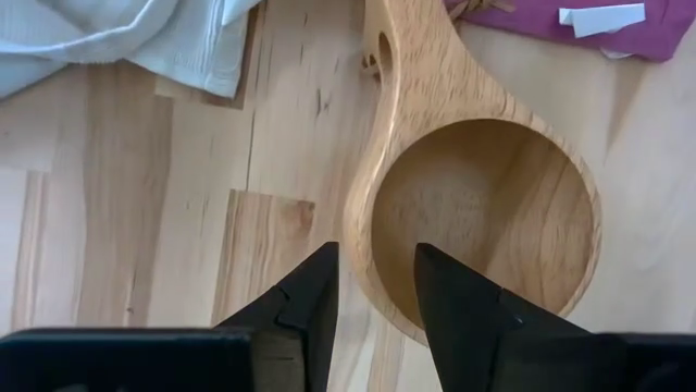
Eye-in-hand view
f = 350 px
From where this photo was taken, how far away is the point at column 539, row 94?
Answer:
7.2in
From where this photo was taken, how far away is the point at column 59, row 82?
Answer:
6.6in
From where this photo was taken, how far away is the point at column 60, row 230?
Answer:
6.8in
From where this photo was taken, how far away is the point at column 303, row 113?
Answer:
6.9in
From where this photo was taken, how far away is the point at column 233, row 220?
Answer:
7.0in
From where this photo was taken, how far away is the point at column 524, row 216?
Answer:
5.5in
